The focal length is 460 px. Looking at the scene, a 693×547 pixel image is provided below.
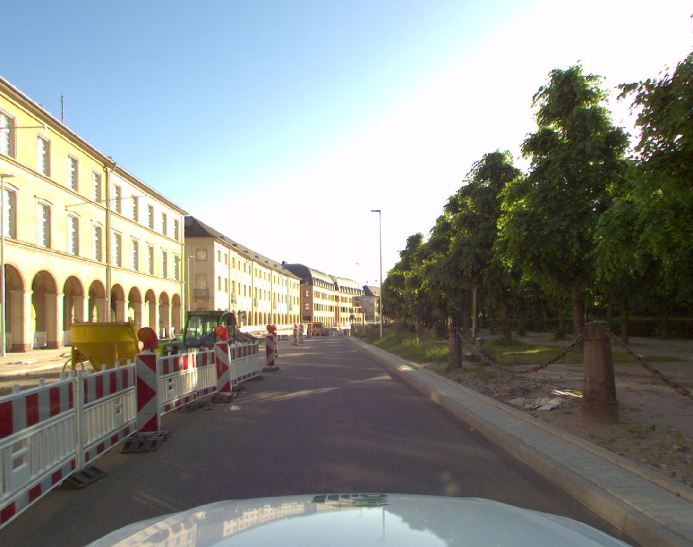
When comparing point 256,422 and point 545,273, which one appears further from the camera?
point 545,273

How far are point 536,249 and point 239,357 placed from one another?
10.8 m

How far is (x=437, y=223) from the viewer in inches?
1265

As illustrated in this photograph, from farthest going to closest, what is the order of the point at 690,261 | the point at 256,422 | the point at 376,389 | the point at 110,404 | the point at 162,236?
the point at 162,236 > the point at 690,261 > the point at 376,389 > the point at 256,422 > the point at 110,404

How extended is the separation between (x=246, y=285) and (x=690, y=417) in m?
77.2

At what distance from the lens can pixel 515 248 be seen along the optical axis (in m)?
16.4

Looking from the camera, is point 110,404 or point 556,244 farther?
point 556,244

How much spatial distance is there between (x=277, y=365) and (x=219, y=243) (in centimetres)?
5067

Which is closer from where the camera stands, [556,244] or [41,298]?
[556,244]

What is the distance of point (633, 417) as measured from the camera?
18.0 ft

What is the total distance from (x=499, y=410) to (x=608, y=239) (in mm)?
6884

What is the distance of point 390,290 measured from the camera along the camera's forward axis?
58.9m

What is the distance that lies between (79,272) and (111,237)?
560 cm

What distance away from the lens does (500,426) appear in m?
5.71

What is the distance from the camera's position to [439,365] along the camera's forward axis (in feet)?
42.9

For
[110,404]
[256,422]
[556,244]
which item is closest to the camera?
[110,404]

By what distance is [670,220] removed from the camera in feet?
33.2

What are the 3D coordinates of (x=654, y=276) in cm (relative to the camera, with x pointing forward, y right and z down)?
(2287, 1528, 21)

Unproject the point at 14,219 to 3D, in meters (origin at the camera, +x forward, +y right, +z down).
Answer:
(24.53, -17.52, -2.76)

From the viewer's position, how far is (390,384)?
10.9 metres

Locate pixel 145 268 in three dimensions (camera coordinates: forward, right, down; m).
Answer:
(41.17, -17.97, -0.36)

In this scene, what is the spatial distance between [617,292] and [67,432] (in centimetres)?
2660

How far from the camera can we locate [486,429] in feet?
19.5
